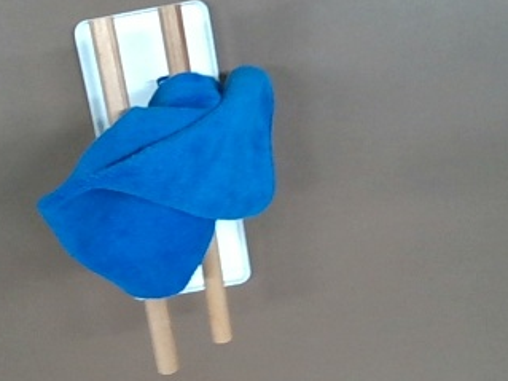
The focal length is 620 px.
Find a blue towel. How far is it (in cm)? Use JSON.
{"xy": [182, 163], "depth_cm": 34.1}
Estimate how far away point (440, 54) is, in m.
0.49
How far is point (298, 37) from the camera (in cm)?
49.0
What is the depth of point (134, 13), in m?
0.48
